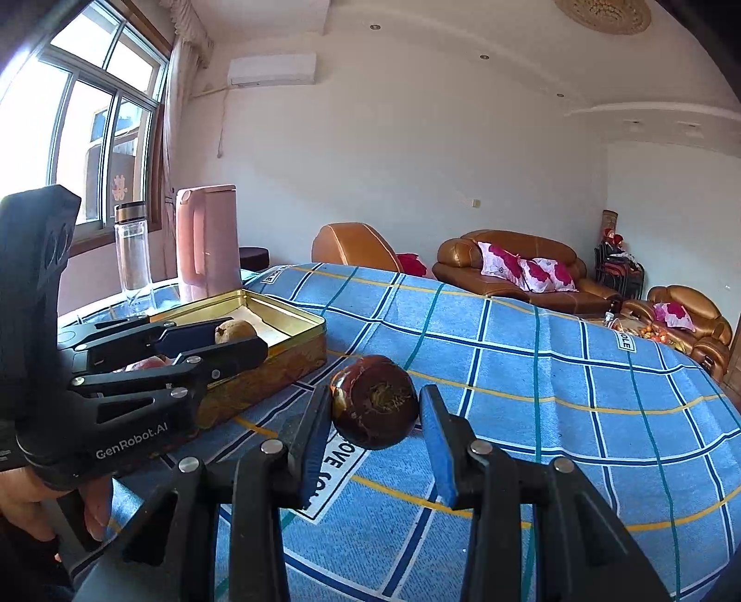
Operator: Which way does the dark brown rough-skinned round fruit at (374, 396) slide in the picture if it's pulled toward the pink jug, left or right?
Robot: left
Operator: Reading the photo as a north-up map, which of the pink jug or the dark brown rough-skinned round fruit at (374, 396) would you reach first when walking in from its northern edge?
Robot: the pink jug
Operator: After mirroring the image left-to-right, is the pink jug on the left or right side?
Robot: right
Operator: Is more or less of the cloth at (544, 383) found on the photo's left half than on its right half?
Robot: less
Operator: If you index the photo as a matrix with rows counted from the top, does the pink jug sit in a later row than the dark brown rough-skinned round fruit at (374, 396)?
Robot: no
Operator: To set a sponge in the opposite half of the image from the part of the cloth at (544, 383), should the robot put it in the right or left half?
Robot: left
